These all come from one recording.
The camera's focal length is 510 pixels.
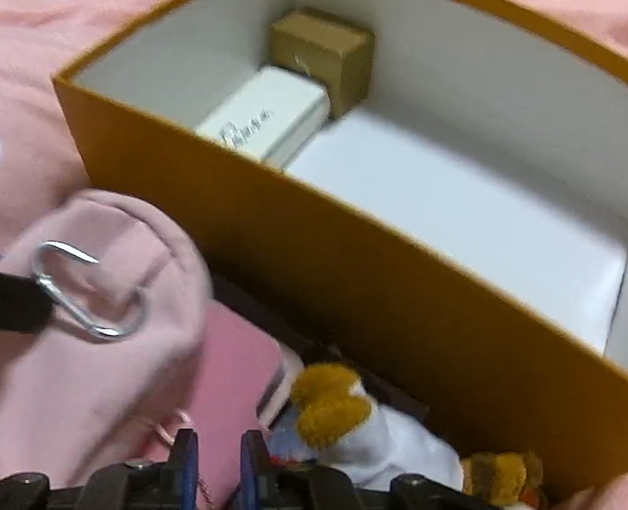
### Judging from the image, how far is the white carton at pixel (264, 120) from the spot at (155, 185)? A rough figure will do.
0.12 m.

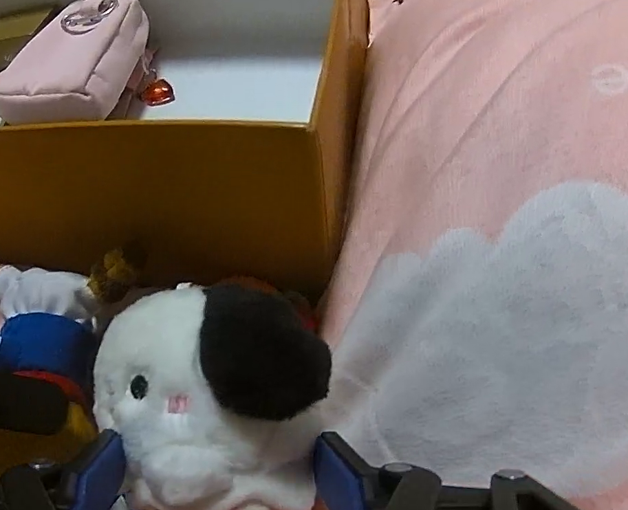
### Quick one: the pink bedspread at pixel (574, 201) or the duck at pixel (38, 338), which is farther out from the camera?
The duck.

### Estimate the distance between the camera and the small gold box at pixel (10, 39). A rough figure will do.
0.32 m.

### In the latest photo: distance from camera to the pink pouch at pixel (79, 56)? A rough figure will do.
0.28 m.

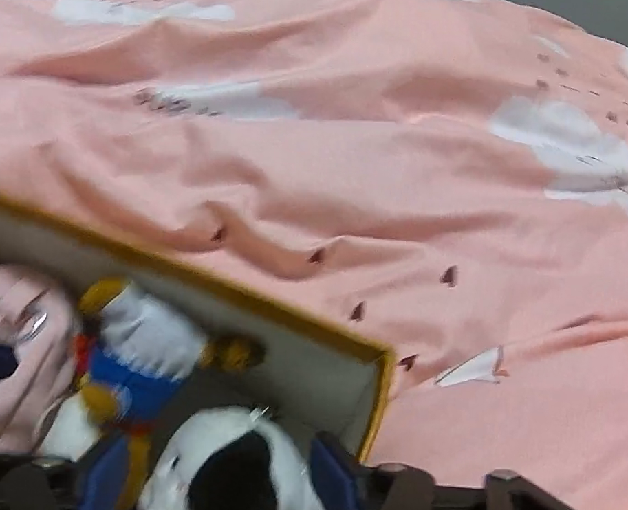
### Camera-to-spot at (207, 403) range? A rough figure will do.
0.25 m.

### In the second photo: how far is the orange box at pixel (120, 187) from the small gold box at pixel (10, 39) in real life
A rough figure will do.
0.24 m.

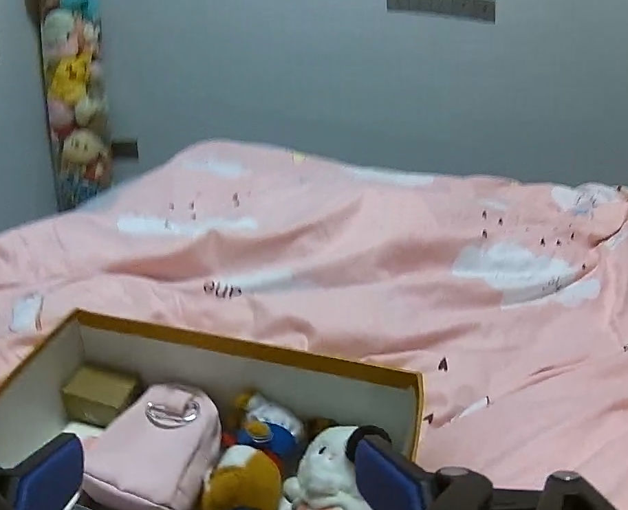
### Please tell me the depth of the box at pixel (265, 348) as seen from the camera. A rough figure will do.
0.38 m.

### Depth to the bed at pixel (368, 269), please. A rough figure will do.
0.66 m.

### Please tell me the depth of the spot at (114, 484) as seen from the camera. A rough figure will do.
0.32 m.

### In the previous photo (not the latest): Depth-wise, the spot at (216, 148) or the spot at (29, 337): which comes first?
The spot at (29, 337).

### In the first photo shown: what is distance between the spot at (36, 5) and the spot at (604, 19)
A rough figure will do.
0.57 m.

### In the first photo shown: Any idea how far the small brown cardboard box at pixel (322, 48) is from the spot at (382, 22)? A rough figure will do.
0.05 m.

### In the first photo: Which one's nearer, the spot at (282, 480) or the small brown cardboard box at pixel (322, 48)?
The spot at (282, 480).

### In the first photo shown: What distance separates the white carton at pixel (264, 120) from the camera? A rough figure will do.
0.32 m.

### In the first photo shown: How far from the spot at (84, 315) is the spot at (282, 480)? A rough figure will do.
0.10 m.

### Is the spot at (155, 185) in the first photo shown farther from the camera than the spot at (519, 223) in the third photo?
No.

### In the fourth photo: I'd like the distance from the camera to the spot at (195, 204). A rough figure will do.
0.95 m.

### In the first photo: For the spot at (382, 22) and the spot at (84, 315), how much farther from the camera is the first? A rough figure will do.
0.18 m.

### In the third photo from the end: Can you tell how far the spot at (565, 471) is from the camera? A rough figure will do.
0.11 m.

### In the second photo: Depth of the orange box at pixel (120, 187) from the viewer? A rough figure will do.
0.19 m.

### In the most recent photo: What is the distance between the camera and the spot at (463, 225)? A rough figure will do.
0.74 m.

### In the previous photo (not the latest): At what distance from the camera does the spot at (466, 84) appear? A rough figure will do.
0.47 m.

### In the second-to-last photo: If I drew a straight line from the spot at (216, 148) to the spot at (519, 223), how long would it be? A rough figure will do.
0.24 m.

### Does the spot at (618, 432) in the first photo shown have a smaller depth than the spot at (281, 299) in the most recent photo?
Yes.

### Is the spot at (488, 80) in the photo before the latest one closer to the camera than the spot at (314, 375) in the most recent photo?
No.

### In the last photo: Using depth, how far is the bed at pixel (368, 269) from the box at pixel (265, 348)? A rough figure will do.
0.30 m.

